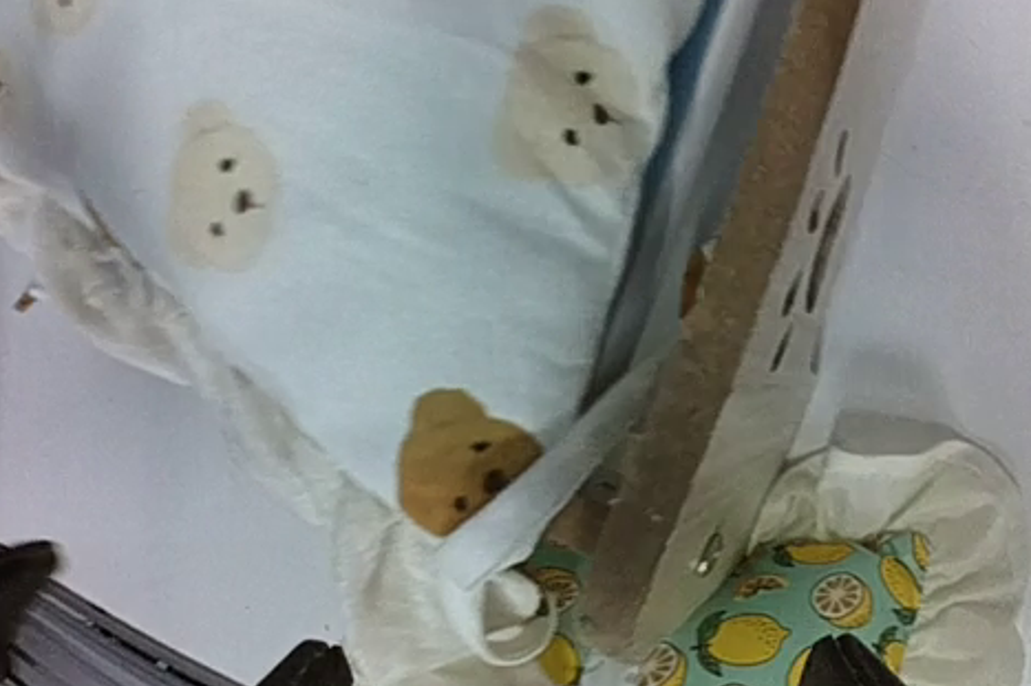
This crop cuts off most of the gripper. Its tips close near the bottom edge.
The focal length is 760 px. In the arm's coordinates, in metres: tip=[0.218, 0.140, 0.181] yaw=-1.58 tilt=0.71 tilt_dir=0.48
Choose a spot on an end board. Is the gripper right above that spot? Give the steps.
End board: at (776, 296)
Where the gripper would land: (688, 587)
Offset right in the picture ≈ 0.021 m
Offset up in the picture ≈ 0.057 m
Picture right, in the arm's axes = (cos(yaw), sin(yaw)) = (cos(-1.58), sin(-1.58)) = (-0.009, -1.000)
Picture up, in the arm's axes = (-sin(yaw), cos(yaw)) = (1.000, -0.009)
Move = offset right × picture right + offset up × picture up = 0.021 × (-0.009, -1.000) + 0.057 × (1.000, -0.009) = (0.057, -0.022) m
Goal = tip + move = (0.218, 0.140) + (0.057, -0.022) = (0.275, 0.118) m
Length of the move = √(0.057² + (-0.022)²) = 0.061 m
Lined up (within 0.02 m)? 0.061 ≥ 0.02, so no
